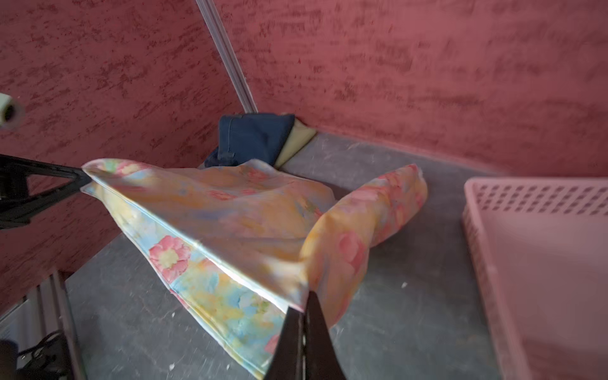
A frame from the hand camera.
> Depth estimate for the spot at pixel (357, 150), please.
approx. 56.7 centimeters
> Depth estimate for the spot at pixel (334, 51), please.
approx. 49.2 centimeters
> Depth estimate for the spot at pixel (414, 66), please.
approx. 41.2 centimeters
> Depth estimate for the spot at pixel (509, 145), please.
approx. 40.1 centimeters
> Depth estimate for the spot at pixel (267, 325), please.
approx. 17.0 centimeters
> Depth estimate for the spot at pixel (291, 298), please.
approx. 9.1 centimeters
